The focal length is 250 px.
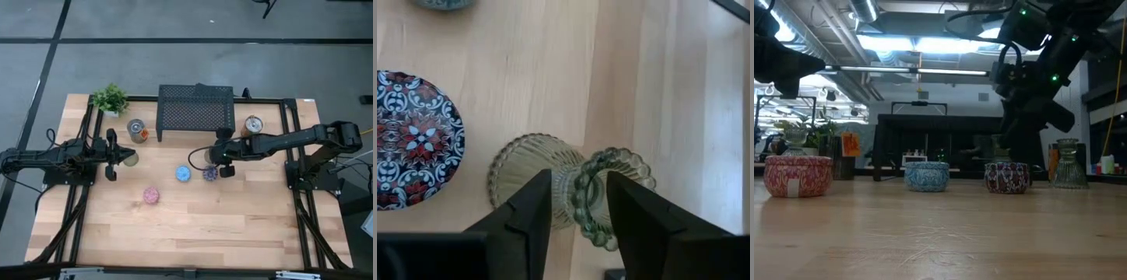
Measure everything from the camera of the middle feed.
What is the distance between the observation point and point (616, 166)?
11.5cm

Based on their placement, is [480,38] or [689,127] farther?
[689,127]

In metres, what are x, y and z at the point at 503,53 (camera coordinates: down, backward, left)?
(-0.059, -0.174, 0.041)

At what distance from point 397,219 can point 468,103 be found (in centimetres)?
7.8

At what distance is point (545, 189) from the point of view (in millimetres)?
85

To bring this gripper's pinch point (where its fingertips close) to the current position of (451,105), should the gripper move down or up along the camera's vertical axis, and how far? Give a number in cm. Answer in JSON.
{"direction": "up", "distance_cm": 3.5}

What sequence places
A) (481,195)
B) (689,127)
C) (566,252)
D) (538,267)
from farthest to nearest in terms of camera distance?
(689,127) → (566,252) → (481,195) → (538,267)

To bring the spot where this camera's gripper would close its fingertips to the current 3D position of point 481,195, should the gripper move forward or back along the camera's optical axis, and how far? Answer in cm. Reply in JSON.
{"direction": "forward", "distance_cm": 5.0}

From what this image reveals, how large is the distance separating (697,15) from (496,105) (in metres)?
0.242

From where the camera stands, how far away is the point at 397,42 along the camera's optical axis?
0.479 ft

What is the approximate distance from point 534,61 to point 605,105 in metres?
0.067

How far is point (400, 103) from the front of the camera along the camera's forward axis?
0.109 m

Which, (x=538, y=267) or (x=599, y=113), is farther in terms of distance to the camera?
(x=599, y=113)

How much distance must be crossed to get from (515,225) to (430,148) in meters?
0.073

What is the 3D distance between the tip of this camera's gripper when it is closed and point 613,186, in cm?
1.6

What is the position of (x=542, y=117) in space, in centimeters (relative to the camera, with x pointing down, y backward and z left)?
(-1.6, -18.3, 1.5)

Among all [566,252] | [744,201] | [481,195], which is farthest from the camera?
[744,201]

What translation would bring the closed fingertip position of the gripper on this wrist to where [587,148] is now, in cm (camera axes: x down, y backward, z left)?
(-1.2, -8.8, -0.9)

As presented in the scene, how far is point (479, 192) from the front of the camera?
0.159 metres

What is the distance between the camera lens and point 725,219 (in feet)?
0.865

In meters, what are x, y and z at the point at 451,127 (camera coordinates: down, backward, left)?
(-0.006, -0.119, 0.053)

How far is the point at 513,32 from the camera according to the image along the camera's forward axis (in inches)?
7.03

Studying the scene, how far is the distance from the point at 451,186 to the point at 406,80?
2.69 inches

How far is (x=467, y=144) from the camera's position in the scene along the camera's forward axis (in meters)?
0.159

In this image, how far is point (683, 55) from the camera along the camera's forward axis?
0.257m

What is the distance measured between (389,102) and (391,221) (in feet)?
0.232

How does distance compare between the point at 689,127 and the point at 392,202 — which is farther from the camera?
the point at 689,127
